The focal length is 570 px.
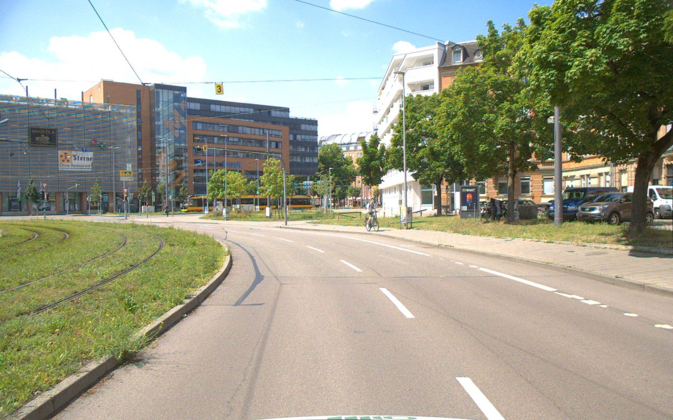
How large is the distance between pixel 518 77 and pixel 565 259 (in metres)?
6.27

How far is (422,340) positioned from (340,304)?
2778 mm

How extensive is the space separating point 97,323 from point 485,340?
449cm

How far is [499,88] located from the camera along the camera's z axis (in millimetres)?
29199

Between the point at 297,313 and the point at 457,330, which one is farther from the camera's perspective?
the point at 297,313

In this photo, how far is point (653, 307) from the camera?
9.25 meters

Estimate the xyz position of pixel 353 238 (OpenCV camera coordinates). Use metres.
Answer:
(0.61, 1.57, 29.50)

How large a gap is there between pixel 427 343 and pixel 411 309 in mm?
2217

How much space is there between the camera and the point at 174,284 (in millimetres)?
9950

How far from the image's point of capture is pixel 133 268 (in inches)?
527

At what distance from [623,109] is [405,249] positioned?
29.3ft

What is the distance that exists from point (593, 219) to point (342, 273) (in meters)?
18.0

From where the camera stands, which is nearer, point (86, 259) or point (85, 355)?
point (85, 355)

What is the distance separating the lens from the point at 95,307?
8078 millimetres

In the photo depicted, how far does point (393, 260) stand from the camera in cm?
1740

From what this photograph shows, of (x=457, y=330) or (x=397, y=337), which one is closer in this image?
(x=397, y=337)

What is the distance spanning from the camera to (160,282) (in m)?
10.4

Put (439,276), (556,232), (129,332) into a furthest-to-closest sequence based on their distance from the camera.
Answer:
(556,232) > (439,276) > (129,332)

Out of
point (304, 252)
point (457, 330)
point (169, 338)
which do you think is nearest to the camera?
point (169, 338)

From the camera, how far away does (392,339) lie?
22.2 ft

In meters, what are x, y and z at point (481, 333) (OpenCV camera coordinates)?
(1.77, 1.53, 7.18)

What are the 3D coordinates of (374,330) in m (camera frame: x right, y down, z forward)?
(0.42, 1.53, 7.34)

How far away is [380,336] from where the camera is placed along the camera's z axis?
6.97m
